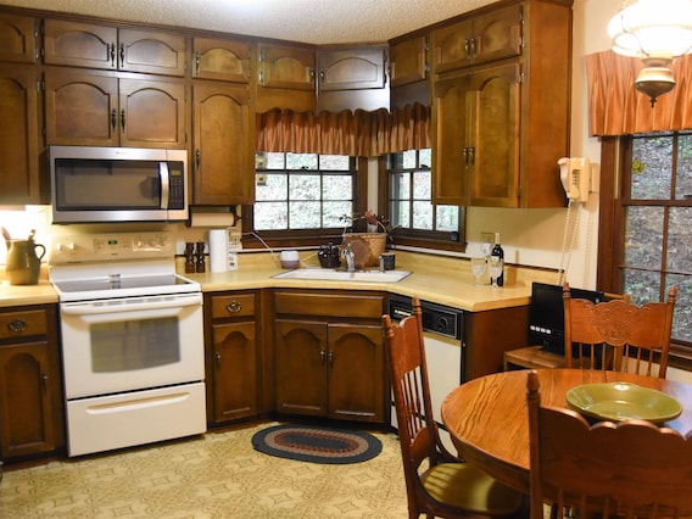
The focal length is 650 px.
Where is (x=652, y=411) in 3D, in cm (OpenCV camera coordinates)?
(84, 42, 177)

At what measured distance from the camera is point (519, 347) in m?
3.26

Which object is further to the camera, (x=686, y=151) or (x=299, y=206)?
(x=299, y=206)

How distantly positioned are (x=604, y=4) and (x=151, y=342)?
9.19 feet

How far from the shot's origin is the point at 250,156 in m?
3.98

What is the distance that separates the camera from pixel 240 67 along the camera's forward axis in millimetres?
3915

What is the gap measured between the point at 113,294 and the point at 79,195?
0.60 metres

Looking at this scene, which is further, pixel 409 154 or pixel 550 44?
pixel 409 154

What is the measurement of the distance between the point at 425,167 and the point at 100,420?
2.42 metres

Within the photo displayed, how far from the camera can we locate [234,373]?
147 inches

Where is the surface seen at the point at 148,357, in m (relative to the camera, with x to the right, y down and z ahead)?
(-1.04, 0.51, 3.44)

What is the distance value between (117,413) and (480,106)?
245 cm

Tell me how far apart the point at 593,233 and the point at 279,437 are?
199cm

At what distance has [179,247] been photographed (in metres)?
4.11

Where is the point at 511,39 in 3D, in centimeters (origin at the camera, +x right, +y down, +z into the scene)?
(80, -107, 315)

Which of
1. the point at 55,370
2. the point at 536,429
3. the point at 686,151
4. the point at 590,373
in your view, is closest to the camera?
the point at 536,429

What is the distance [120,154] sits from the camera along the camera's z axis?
354cm

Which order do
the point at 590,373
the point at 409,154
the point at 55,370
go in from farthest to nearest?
the point at 409,154
the point at 55,370
the point at 590,373

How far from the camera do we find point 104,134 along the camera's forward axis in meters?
3.61

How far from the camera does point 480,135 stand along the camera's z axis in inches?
132

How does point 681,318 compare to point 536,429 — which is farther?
point 681,318

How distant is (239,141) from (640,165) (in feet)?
7.33

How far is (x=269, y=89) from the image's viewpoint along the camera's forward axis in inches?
157
